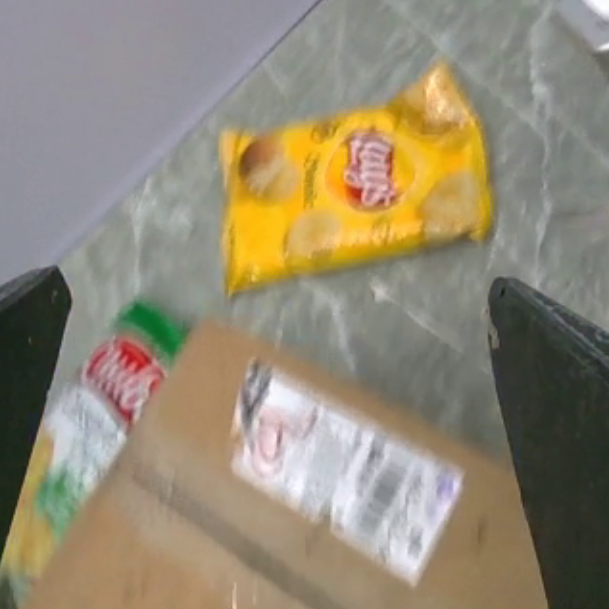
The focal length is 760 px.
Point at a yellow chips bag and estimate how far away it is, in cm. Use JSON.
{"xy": [367, 183], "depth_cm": 64.1}
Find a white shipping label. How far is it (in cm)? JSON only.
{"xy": [319, 458], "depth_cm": 37.1}
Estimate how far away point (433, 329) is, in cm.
58.7
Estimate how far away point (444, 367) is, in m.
0.57
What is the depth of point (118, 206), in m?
0.77
